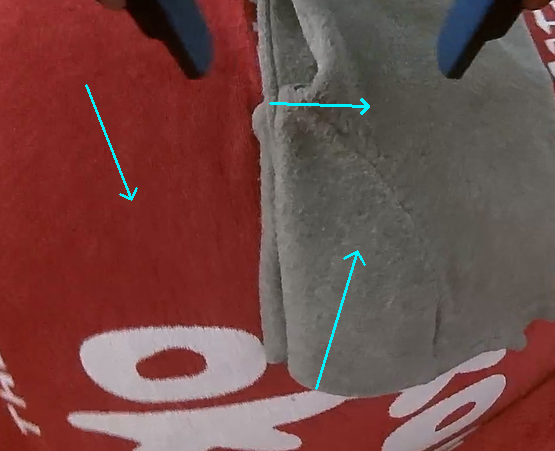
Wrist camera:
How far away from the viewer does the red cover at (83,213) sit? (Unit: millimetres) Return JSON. {"result_mm": 188}
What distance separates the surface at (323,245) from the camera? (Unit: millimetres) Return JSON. {"result_mm": 170}
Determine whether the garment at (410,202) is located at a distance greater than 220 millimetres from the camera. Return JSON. {"result": false}
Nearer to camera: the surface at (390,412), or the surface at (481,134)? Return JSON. {"result": "surface at (481,134)"}
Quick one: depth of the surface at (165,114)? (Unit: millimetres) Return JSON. {"result_mm": 190}
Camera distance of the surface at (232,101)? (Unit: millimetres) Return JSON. {"result_mm": 195}
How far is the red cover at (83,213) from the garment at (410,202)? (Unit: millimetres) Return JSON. {"result_mm": 182}
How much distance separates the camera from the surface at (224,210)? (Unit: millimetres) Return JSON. {"result_mm": 203}
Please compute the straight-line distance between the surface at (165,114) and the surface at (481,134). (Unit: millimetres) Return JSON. {"result_mm": 183}
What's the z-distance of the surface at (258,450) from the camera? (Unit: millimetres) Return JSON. {"result_mm": 235}
